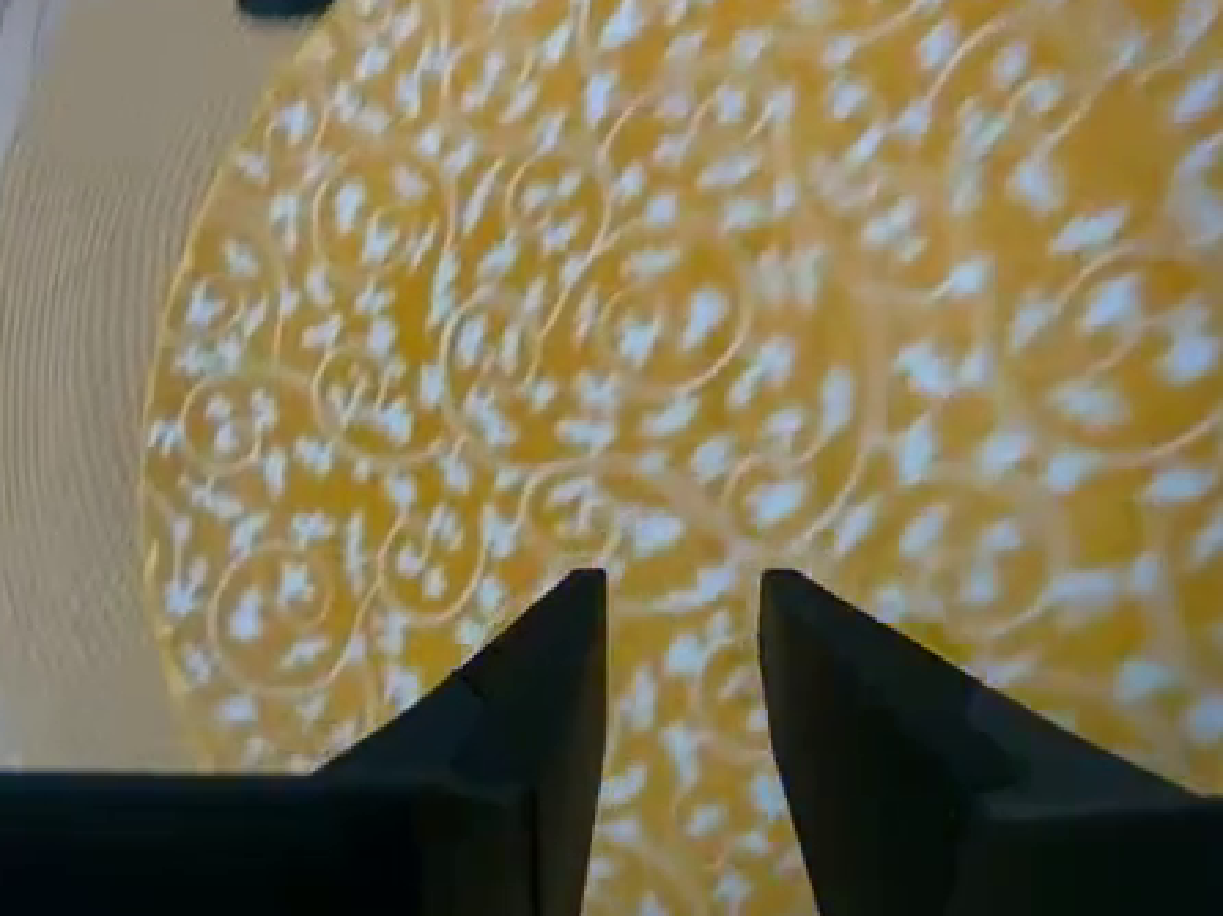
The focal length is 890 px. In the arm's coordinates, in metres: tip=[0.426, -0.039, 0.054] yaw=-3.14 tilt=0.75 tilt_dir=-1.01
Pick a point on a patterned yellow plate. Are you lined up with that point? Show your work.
Patterned yellow plate: at (722, 270)
Where the gripper would land if lowered straight down: (783, 644)
Error right in the picture ≈ -0.007 m
Error up in the picture ≈ 0.069 m
Picture right, in the arm's axes = (cos(yaw), sin(yaw)) = (cos(-3.14), sin(-3.14)) = (-1.000, -0.002)
Picture up, in the arm's axes = (-sin(yaw), cos(yaw)) = (0.002, -1.000)
Move = error right × picture right + error up × picture up = -0.007 × (-1.000, -0.002) + 0.069 × (0.002, -1.000) = (0.007, -0.069) m
Target = tip + move = (0.426, -0.039) + (0.007, -0.069) = (0.433, -0.108) m
Length of the move = √(0.007² + (-0.069)²) = 0.069 m
Lined up (within 0.02 m)? 0.069 ≥ 0.02, so no
